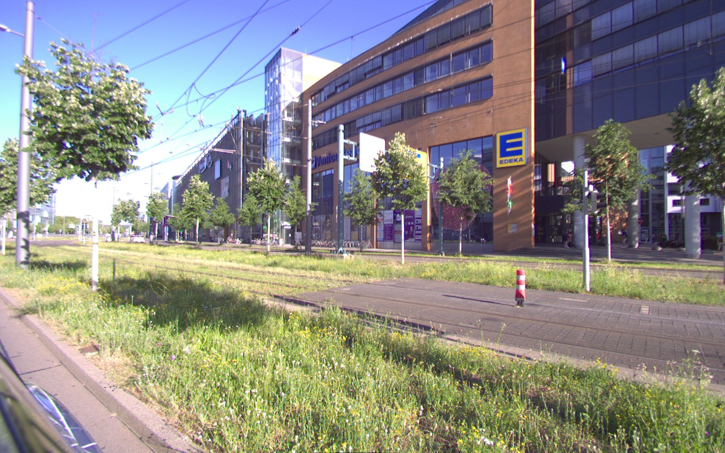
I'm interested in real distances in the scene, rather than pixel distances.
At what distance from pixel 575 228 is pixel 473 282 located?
23.8m

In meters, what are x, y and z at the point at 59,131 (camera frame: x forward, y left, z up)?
(7.61, 6.00, 1.85)

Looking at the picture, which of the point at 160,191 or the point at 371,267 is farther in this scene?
the point at 160,191

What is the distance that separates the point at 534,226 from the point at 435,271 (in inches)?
829

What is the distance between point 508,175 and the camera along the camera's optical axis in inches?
1284

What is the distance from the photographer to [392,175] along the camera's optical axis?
58.9 ft

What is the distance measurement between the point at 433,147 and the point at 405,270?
2486 cm

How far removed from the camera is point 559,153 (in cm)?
3860

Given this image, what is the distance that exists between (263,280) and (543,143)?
101ft

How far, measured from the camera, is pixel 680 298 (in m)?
9.67

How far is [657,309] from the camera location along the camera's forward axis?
8.37 metres

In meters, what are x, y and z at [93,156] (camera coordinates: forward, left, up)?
(8.09, 5.66, 1.44)

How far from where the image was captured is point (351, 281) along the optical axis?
13.3 m

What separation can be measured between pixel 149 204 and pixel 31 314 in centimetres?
3804

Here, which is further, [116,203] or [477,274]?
[116,203]

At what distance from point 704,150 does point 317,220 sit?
45.9 m

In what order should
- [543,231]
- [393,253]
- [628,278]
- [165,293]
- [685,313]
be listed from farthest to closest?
1. [543,231]
2. [393,253]
3. [628,278]
4. [165,293]
5. [685,313]

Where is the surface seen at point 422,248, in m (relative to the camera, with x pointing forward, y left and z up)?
(38.68, -6.73, -2.28)

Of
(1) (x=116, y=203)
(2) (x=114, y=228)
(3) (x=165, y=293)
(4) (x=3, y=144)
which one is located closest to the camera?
(3) (x=165, y=293)

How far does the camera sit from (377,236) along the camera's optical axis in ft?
144

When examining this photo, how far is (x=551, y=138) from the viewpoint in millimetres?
33343

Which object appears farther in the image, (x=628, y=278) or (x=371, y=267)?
(x=371, y=267)

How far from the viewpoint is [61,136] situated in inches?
321
